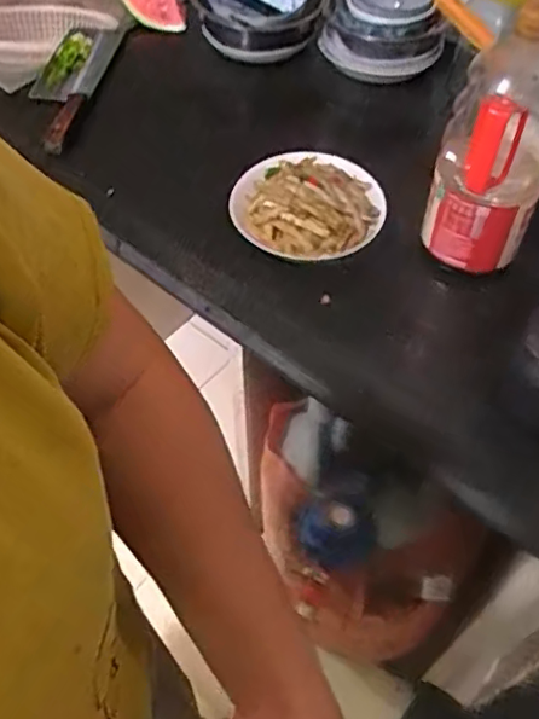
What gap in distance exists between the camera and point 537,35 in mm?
607

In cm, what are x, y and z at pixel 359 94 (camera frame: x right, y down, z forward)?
(13.9, -40.7, 104.9)

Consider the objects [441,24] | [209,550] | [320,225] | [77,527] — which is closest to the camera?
[77,527]

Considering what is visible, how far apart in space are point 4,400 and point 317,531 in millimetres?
561

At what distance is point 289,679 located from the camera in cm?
37.2

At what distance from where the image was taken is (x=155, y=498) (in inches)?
15.89

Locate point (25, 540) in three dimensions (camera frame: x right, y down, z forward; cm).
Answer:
(-8.2, 6.1, 23.3)

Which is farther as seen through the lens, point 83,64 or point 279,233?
point 83,64

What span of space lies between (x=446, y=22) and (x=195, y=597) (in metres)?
0.892

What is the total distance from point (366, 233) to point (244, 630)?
0.545 metres

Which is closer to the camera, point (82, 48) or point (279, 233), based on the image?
point (279, 233)

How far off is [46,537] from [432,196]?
2.013ft

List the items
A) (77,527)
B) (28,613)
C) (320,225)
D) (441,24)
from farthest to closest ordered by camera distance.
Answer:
(441,24) → (320,225) → (77,527) → (28,613)

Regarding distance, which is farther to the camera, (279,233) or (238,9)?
(238,9)

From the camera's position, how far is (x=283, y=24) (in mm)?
1081

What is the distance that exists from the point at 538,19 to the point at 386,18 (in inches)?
15.96

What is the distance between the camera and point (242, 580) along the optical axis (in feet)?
1.279

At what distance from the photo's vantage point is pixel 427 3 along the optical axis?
1046 millimetres

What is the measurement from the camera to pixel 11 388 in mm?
239

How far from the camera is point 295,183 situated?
2.681ft

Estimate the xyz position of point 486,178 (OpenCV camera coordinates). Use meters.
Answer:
(0.241, -0.202, 0.757)

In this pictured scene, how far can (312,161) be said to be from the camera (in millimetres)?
872

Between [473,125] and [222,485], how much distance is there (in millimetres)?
498
